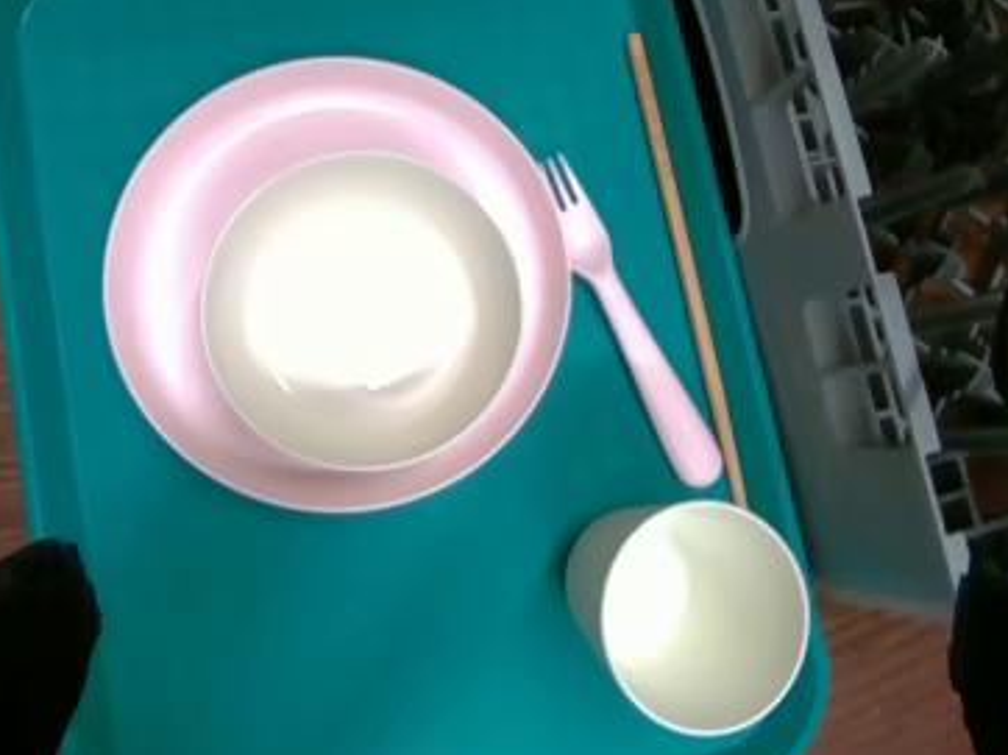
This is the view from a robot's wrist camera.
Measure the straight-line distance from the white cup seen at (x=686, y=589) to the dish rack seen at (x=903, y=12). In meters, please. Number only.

0.30

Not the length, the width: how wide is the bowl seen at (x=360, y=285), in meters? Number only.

0.13

